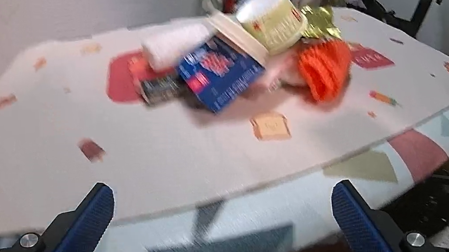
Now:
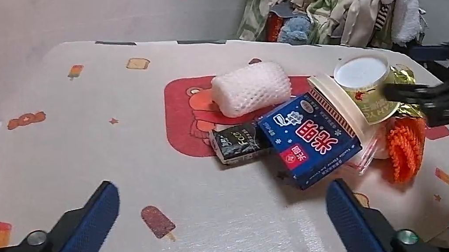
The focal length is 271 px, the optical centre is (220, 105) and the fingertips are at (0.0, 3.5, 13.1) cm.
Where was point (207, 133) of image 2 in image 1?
[140, 85]
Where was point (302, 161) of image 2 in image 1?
[205, 85]
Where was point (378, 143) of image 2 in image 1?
[291, 69]
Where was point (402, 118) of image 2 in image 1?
[312, 43]
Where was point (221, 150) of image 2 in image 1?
[145, 92]
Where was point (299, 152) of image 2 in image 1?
[202, 79]
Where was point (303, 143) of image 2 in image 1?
[206, 70]
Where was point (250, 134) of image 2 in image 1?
[171, 78]
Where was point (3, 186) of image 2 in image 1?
out of view
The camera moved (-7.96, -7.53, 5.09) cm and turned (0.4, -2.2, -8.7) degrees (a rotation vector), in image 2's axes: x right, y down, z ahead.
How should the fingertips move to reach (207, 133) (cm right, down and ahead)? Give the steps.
Same point in image 1: (140, 85)
Lens distortion: small
Corrected for the turn = (140, 85) rotated by (-0.4, 2.2, 8.7) degrees = (155, 76)
Parallax in y = 76 - 133 = -57 px
Pixels from centre = 76 - 105 = -29 px
Depth = (focal length * move down - pixels from centre * move ahead) / parallax = (271 * (-7.53) - (-29) * 5.09) / (-57) = (-2040.63 - (-147.61)) / (-57) = -1893.02 / (-57) = 33.2 cm
Right of the camera = (x - centre x) * depth / focal length = (207 - 220) * 33.2 / 271 = -1.6 cm
Down from the camera = (y - centre y) * depth / focal length = (133 - 105) * 33.2 / 271 = 3.4 cm
Offset = (right, down, depth) - fingertips = (-1.6, 3.4, 33.2) - (0.0, 3.5, 13.1) = (-1.6, -0.1, 20.1) cm
Would closing now pinch that exact spot? no
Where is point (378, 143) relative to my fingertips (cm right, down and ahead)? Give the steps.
Same point in image 1: (291, 69)
Lens distortion: too large to triangulate
Estimated depth ≈ 27.9 cm
Right of the camera ≈ 18.7 cm
Down from the camera ≈ 4.5 cm
Offset = (right, down, depth) - fingertips = (18.7, 4.5, 27.9) - (0.0, 3.5, 13.1) = (18.7, 1.0, 14.8) cm
Would closing now pinch that exact spot? no
